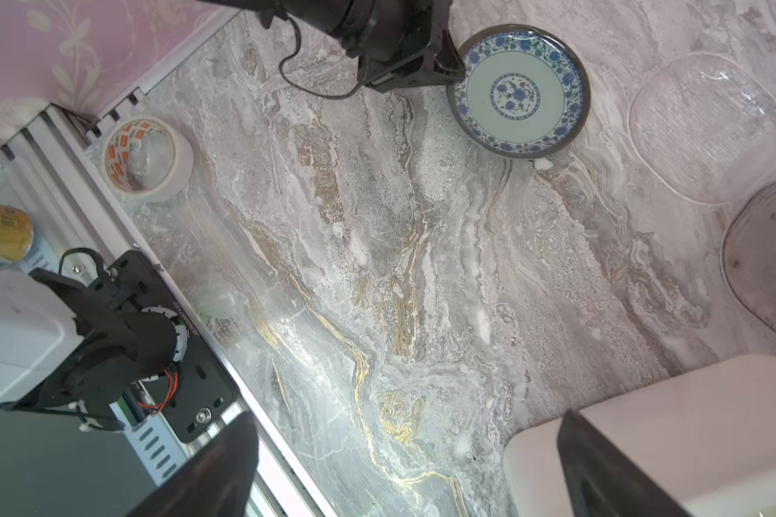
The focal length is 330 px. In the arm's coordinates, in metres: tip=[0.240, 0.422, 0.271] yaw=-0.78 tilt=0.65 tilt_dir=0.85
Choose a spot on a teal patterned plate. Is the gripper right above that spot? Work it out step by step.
Teal patterned plate: pixel (519, 105)
Where the gripper would land: (416, 344)
Gap right in the image: about 0.112 m
Gap up in the image: about 0.238 m
Image right, in the arm's axes = (cos(yaw), sin(yaw)) = (cos(-0.78), sin(-0.78)) = (0.711, -0.703)
Image up, in the arm's axes = (-sin(yaw), cos(yaw)) = (0.703, 0.711)
Move = gap right * image right + gap up * image up = 0.112 * (0.711, -0.703) + 0.238 * (0.703, 0.711) = (0.247, 0.090) m
Target = tip + move = (0.240, 0.422) + (0.247, 0.090) = (0.487, 0.512) m
Distance to move = sqrt(0.247^2 + 0.090^2) = 0.263 m
Lined up (within 0.02 m)? 0.263 >= 0.02, so no
